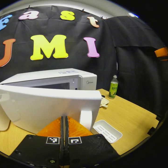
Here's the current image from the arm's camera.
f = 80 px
<question>how far away is the white microwave located at (69,76) from the camera in this shot
A rough figure will do.</question>
<answer>Somewhere near 276 mm.</answer>
<question>Quick one: depth of the handle located at (86,119)? A rough figure will do.</question>
<answer>I'd estimate 117 mm.</answer>
<question>What's the camera depth reading for point (66,128)? A rough figure will do.</question>
<answer>Point (66,128) sits about 88 mm away.</answer>
<question>How far is the handle located at (86,119) located from the shallow white tray located at (107,130)? A rough figure will do.</question>
<answer>approx 243 mm</answer>
<question>quick check: point (14,41) or the shallow white tray located at (107,130) closer to cam?</question>
<answer>The shallow white tray located at (107,130) is closer.</answer>
<question>Report the point-to-point distance between point (66,128) and the white microwave located at (69,76). A rough figure will do.</question>
<answer>219 mm</answer>
<question>In this picture, how far from the camera is point (122,46)? A rough figure will do.</question>
<answer>About 811 mm from the camera.</answer>
